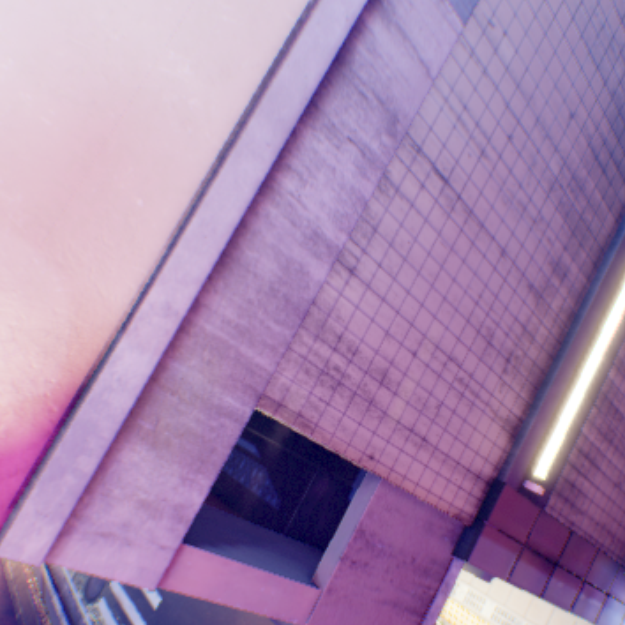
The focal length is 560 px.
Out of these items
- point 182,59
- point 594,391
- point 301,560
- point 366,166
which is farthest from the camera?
point 594,391

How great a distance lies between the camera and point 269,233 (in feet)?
9.57

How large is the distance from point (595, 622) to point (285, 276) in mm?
4790

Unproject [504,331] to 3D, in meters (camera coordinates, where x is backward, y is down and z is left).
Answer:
(-3.97, 0.15, -1.37)

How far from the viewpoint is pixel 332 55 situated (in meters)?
2.96

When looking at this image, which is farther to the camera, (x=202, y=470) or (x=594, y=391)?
(x=594, y=391)

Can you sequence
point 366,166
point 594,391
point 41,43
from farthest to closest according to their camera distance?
point 594,391 → point 366,166 → point 41,43

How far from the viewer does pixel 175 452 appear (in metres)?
2.72

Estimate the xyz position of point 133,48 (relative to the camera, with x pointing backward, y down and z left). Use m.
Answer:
(-2.56, -1.03, 0.71)

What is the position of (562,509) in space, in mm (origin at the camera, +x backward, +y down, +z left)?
(-4623, 1738, -2211)

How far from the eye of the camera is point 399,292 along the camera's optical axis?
3420 mm

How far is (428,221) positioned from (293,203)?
0.94 metres

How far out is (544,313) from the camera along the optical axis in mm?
4199

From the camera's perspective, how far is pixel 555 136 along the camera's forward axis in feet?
13.3

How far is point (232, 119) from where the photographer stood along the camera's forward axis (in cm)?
280

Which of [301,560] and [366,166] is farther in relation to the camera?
[301,560]

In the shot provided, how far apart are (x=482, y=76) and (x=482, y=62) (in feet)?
0.25

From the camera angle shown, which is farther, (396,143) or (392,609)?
(392,609)

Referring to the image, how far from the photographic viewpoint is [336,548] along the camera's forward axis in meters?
3.46

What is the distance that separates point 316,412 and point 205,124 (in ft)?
5.02

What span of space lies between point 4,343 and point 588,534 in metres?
5.02

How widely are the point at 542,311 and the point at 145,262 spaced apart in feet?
9.58

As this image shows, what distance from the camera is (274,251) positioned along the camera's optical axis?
116 inches
